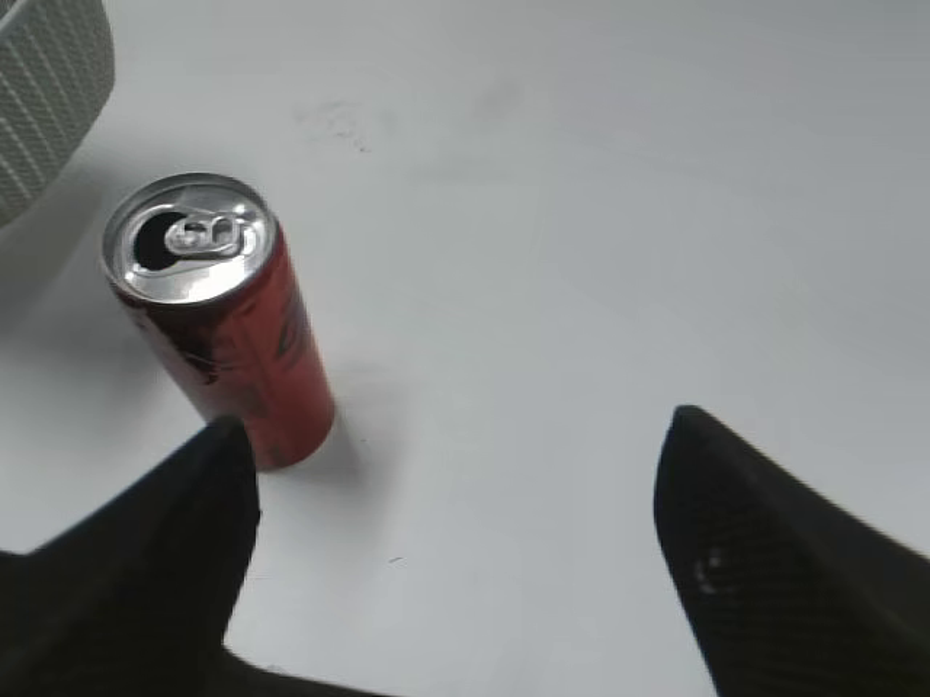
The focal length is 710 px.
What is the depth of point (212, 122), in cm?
44.8
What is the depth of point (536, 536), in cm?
31.4
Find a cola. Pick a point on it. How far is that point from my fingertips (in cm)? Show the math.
Where the fingertips would meet: at (461, 471), depth ≈ 12.1 cm
Cola: at (234, 327), depth ≈ 22.9 cm
Forward = object depth - fingertip depth = 22.9 - 12.1 = 10.8 cm
Right of the fingertips ≈ -7.4 cm
Down from the fingertips ≈ -2.4 cm
Distance = sqrt(forward^2 + right^2 + down^2) = sqrt(10.8^2 + (-7.4)^2 + (-2.4)^2) = 13.3 cm
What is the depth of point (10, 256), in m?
0.39
